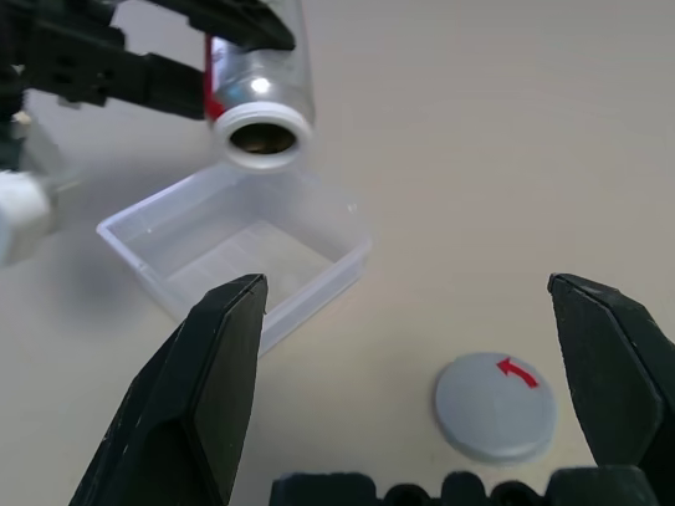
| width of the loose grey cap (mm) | 50 |
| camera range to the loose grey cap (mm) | 198 |
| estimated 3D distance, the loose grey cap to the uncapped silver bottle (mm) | 177 |
